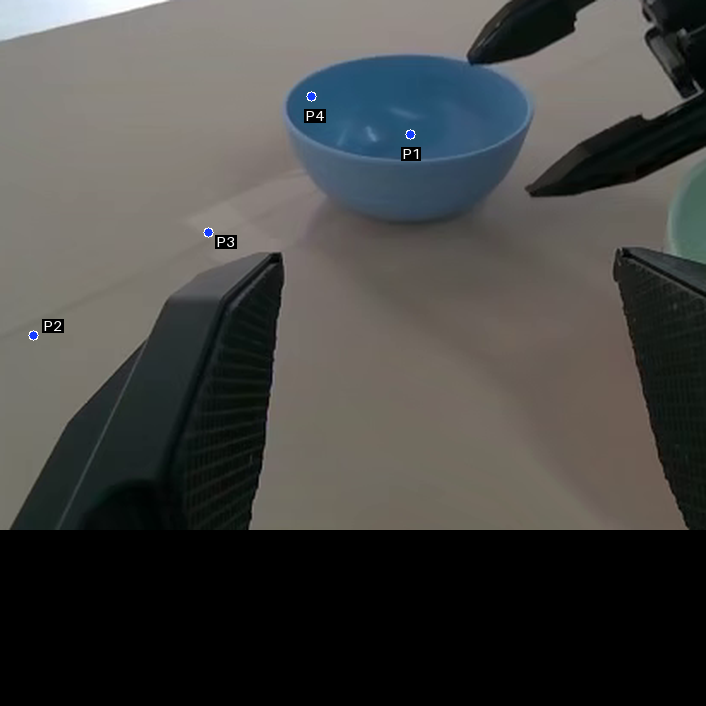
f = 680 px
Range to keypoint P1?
around 39.7 centimeters
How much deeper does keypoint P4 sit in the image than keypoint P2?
around 7.5 centimeters
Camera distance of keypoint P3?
around 35.4 centimeters
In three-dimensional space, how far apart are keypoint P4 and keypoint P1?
around 6.3 centimeters
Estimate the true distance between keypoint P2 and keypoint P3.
around 9.4 centimeters
